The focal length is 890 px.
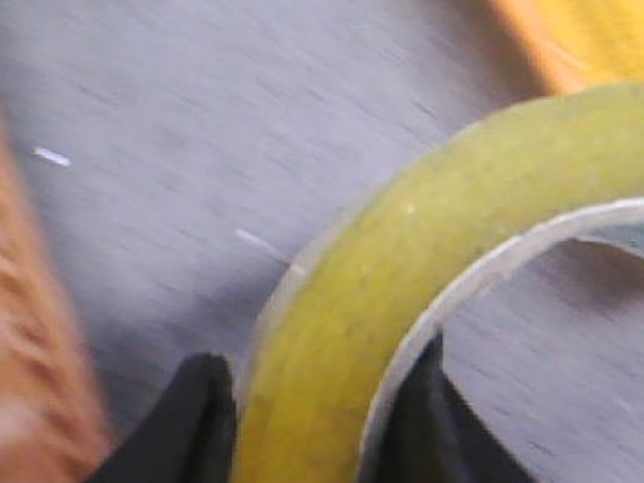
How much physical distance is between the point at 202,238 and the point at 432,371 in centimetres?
21.1

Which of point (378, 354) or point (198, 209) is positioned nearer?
point (378, 354)

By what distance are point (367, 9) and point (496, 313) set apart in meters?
0.133

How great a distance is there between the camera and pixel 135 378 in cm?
28.7

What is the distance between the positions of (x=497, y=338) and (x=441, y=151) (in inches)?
8.51

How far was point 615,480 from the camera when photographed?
30.1cm

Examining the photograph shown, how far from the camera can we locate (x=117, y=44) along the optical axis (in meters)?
0.332

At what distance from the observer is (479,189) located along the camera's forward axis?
10.6cm

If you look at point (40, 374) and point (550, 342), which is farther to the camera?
point (550, 342)

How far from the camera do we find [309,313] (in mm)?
107

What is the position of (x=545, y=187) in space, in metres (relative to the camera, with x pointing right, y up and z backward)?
(0.027, 0.006, -0.106)

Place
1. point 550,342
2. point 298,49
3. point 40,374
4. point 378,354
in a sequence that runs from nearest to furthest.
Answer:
point 378,354 < point 40,374 < point 550,342 < point 298,49

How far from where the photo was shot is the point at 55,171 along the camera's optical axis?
30.9cm

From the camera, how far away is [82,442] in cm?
21.4

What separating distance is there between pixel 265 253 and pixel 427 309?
20.7 cm

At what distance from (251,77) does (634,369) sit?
6.91 inches

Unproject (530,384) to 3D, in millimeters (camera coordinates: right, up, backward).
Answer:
(72, -49, -309)

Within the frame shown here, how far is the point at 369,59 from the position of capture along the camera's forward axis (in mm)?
348

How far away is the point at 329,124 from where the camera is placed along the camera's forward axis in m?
0.334

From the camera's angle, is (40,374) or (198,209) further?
(198,209)

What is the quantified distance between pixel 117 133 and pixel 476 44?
14.8cm

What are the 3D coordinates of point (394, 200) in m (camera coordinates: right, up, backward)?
(0.009, 0.005, -0.106)

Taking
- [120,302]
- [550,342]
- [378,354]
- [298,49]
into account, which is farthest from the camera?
[298,49]
